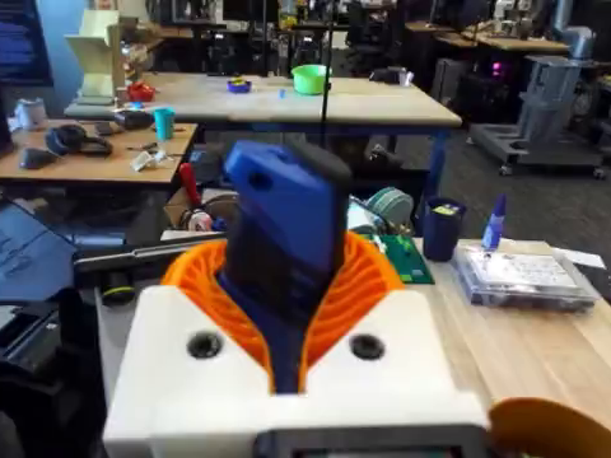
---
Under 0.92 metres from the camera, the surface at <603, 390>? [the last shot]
yes

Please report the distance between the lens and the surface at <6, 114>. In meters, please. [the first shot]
1.50 metres

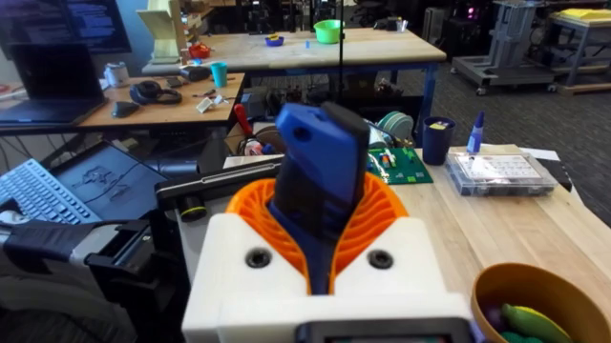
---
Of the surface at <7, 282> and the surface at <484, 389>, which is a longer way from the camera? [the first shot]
the surface at <7, 282>

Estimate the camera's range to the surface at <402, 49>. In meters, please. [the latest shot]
2.11 metres

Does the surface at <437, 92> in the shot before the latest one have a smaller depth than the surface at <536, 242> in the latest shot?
no

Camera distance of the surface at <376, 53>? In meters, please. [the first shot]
4.54 metres

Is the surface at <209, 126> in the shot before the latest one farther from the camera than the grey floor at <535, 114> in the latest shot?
no

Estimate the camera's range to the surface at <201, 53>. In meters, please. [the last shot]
2.11 metres

